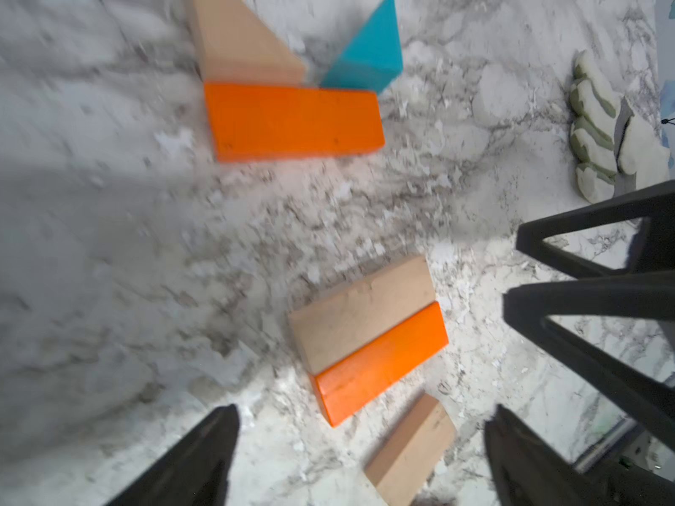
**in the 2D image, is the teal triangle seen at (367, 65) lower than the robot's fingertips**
No.

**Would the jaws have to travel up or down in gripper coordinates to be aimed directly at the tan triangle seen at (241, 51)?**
You'd move up.

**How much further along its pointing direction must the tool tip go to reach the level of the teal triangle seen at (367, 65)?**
About 10.8 centimetres, forward only.

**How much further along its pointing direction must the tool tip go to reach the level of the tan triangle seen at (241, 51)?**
About 8.1 centimetres, forward only.

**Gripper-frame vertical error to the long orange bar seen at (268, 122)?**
It's 8.1 centimetres up.

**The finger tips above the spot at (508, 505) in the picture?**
Yes.

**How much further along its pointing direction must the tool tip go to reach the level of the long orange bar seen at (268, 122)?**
About 8.1 centimetres, forward only.

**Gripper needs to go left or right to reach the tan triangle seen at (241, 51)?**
It's left for the tan triangle seen at (241, 51).

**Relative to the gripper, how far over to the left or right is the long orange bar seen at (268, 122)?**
Maybe 4.1 centimetres to the left.

